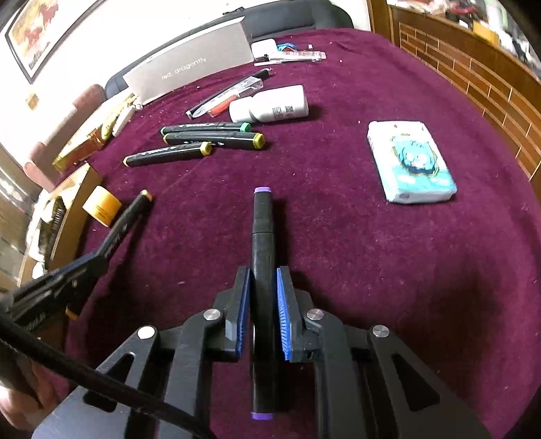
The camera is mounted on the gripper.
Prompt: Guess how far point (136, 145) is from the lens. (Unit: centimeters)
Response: 28.4 cm

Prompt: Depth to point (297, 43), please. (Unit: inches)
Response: 14.3 in

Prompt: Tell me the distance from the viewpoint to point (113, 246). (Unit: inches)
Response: 6.1 in

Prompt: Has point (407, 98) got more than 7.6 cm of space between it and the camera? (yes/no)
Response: Yes

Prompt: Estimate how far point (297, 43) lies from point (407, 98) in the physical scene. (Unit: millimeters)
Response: 324 mm

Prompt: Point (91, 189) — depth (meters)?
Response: 0.240 m

